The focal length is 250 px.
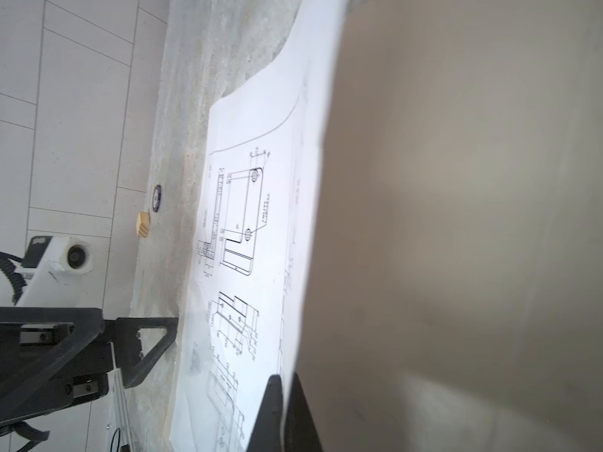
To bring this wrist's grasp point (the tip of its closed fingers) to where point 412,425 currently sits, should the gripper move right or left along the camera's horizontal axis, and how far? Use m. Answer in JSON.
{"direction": "right", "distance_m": 0.041}

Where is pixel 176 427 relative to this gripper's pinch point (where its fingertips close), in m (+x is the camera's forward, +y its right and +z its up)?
(0.137, -0.114, -0.127)

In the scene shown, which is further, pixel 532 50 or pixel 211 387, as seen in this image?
pixel 211 387

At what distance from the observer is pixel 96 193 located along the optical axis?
1.579ft

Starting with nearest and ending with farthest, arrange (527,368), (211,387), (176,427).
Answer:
(527,368)
(211,387)
(176,427)

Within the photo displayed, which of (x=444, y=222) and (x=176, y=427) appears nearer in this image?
(x=444, y=222)

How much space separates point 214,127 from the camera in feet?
0.77

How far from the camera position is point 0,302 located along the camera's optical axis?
16.21 inches

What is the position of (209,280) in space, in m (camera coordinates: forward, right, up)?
(0.201, -0.076, -0.042)

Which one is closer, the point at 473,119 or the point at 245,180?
the point at 473,119

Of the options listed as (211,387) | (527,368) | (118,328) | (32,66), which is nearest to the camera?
(527,368)

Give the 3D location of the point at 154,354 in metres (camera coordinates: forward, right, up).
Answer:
(0.248, -0.154, -0.126)

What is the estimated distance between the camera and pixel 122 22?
0.48m

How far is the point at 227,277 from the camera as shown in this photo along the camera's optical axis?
0.17 meters

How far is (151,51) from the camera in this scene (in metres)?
0.51

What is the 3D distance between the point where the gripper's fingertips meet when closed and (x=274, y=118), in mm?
129

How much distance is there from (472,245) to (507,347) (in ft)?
0.08

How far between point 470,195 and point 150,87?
62.9cm

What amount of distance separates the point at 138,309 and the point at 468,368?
0.49 meters

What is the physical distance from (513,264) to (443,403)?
0.04 metres

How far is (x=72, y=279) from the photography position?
240 mm

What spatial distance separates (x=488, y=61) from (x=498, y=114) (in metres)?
0.01

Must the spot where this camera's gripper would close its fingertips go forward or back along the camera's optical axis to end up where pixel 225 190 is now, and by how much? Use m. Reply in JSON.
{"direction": "forward", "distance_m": 0.104}

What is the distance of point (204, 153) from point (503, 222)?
0.796 feet

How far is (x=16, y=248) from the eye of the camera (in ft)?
1.36

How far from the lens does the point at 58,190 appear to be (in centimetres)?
44.5

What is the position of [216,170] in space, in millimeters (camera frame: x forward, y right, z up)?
(217, -74, 44)
